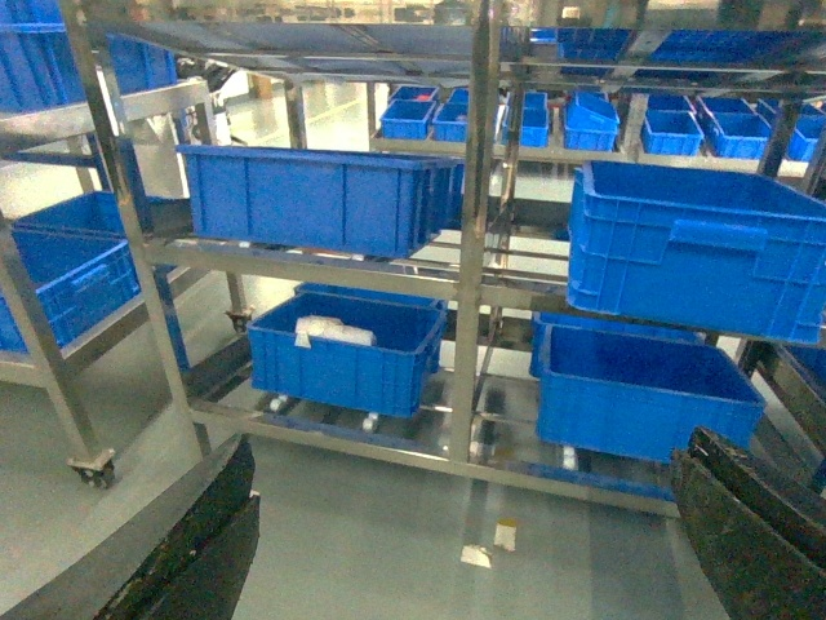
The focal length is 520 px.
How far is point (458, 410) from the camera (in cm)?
100.3
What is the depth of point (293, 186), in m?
0.937
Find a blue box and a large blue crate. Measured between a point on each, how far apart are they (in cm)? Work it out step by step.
Blue box: pixel (84, 278), depth ≈ 122.9 cm
Large blue crate: pixel (380, 377), depth ≈ 116.9 cm
Difference in the image plane ≈ 74.0 cm
Depth difference = 122.9 - 116.9 = 6.0 cm
Straight-line distance = sqrt(difference in the image plane^2 + depth difference^2) = sqrt(74.0^2 + 6.0^2) = 74.2 cm
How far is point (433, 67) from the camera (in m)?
1.104
